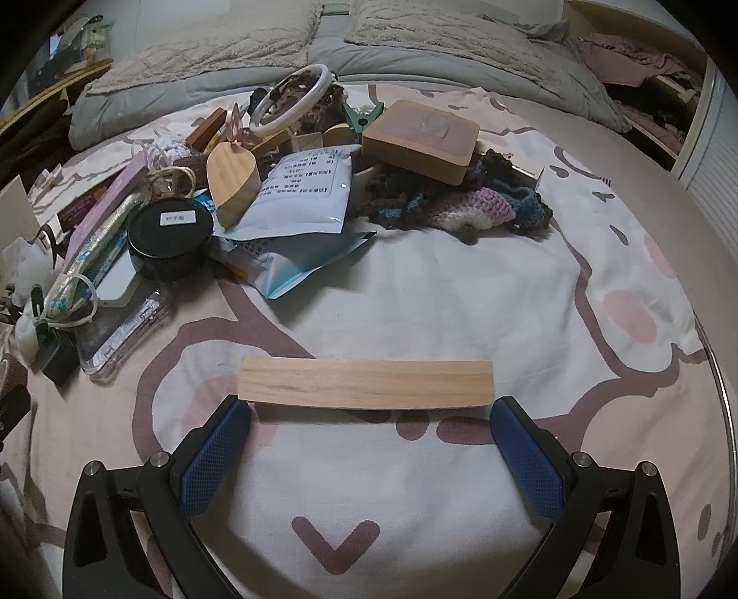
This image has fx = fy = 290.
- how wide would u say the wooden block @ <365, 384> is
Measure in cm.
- approximately 1.7 cm
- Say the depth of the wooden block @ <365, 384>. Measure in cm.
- approximately 9.3 cm
